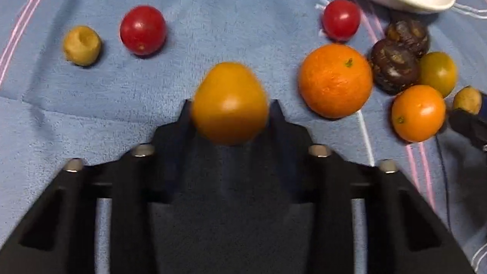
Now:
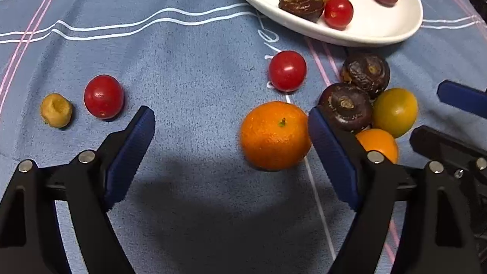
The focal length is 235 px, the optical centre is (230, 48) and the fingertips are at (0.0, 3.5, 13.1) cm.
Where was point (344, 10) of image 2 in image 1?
out of view
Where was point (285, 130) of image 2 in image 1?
[352, 71]
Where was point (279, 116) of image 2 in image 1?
[344, 57]
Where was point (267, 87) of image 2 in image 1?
[319, 34]
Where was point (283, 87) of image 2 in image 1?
[338, 35]
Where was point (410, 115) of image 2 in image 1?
[452, 78]
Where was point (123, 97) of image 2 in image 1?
[165, 31]
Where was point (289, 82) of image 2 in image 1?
[344, 30]
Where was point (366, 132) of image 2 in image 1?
[415, 87]
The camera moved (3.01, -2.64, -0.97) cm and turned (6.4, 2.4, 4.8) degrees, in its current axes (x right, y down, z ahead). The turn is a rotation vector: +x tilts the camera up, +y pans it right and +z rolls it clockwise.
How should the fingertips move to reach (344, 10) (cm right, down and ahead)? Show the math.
In image 1: out of view, so can't triangulate
Depth by eye ≈ 19.3 cm
Right of the camera ≈ 10.4 cm
Down from the camera ≈ -3.5 cm
Offset = (right, down, depth) − fingertips = (10.4, -3.5, 19.3) − (0.0, 3.5, 13.1) = (10.4, -7.0, 6.2) cm
Would closing now pinch that exact spot? no
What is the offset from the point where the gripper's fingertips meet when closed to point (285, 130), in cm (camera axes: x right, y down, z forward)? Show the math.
In image 1: (352, 71)
Lens distortion: too large to triangulate
Depth by eye ≈ 12.1 cm
Right of the camera ≈ 3.0 cm
Down from the camera ≈ 4.5 cm
Offset = (right, down, depth) − fingertips = (3.0, 4.5, 12.1) − (0.0, 3.5, 13.1) = (3.0, 1.0, -1.0) cm
Would closing now pinch that exact spot? maybe
